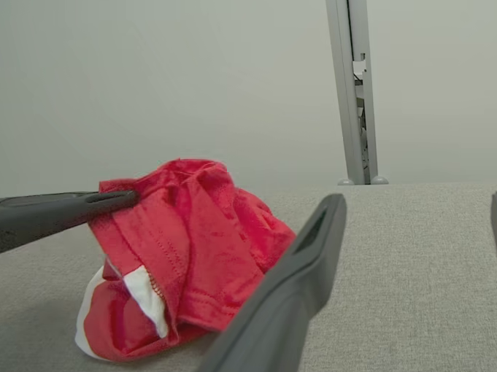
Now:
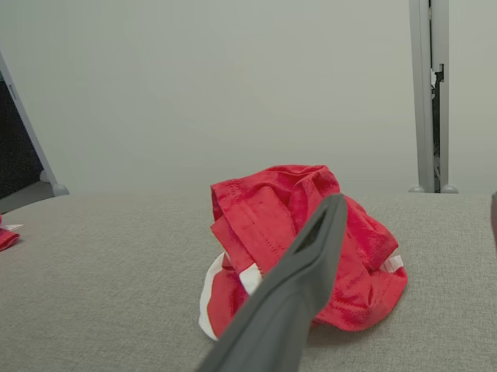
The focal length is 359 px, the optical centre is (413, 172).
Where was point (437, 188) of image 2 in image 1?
[367, 180]
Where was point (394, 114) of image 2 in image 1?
[318, 106]
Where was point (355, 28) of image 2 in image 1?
[270, 16]
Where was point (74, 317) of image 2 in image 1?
out of view
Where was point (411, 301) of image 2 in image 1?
hidden
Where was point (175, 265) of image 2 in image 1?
[56, 280]
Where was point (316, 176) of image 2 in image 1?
[202, 175]
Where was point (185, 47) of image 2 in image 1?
[77, 37]
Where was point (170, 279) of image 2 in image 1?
[49, 295]
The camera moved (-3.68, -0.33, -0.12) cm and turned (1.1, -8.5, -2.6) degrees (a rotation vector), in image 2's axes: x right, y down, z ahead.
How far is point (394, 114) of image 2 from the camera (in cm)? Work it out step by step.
In image 1: (318, 106)
Lens distortion: small
Corrected for the turn = (318, 106) rotated by (-1.1, 8.5, 2.6) degrees = (376, 112)
Parallax in x = 376 − 394 = -18 px
Pixels from centre = 376 − 413 = -37 px
Depth = (focal length × move right − pixels from centre × move ahead) ÷ parallax = (359 × (-3.68) − (-37) × (-0.12)) ÷ (-18) = (-1321.12 − 4.44) ÷ (-18) = -1325.56 ÷ (-18) = 73.6 cm
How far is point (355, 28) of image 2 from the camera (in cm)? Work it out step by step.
In image 1: (270, 16)
Lens distortion: small
Corrected for the turn = (270, 16) rotated by (-1.1, 8.5, 2.6) degrees = (336, 26)
Parallax in x = 336 − 355 = -19 px
Pixels from centre = 336 − 413 = -77 px
Depth = (focal length × move right − pixels from centre × move ahead) ÷ parallax = (359 × (-3.68) − (-77) × (-0.12)) ÷ (-19) = (-1321.12 − 9.24) ÷ (-19) = -1330.36 ÷ (-19) = 70.0 cm
